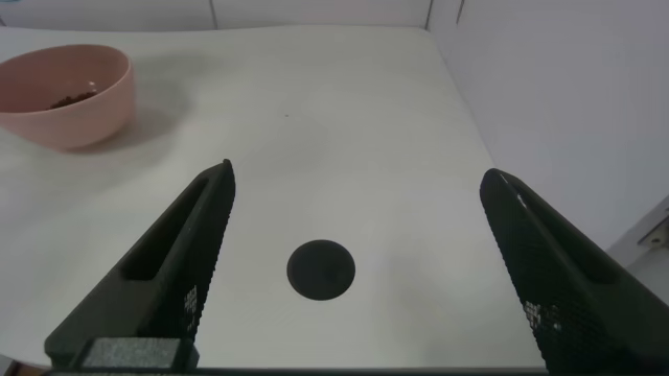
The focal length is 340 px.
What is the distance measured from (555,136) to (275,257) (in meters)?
0.271

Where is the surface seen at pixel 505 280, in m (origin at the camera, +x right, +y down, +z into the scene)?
(0.152, 0.078, 0.295)

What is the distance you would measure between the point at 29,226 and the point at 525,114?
494mm

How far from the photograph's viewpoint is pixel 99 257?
0.298 m

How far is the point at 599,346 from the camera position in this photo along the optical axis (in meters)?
0.070

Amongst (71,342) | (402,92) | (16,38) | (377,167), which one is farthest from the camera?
(16,38)

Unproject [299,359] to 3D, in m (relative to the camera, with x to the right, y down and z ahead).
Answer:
(-0.024, 0.123, 0.248)

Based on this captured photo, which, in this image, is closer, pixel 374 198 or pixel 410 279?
pixel 410 279

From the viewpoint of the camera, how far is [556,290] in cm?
8.4

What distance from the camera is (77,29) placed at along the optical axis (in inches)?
25.46

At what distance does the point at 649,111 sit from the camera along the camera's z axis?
8.46 inches

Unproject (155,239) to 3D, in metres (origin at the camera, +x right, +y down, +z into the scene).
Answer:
(-0.046, 0.013, 0.089)

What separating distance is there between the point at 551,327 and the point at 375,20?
64.7 cm

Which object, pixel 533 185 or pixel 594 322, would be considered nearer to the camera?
pixel 594 322

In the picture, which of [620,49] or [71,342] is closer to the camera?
[71,342]

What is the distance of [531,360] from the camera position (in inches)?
9.89

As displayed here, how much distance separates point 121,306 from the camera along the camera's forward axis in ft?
0.233

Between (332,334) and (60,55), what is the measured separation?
446 millimetres

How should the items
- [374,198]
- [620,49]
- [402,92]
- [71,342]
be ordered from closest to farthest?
[71,342]
[620,49]
[374,198]
[402,92]

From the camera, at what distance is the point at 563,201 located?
0.945ft

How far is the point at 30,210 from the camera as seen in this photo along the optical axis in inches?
12.98

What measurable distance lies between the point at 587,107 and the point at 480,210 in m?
0.129
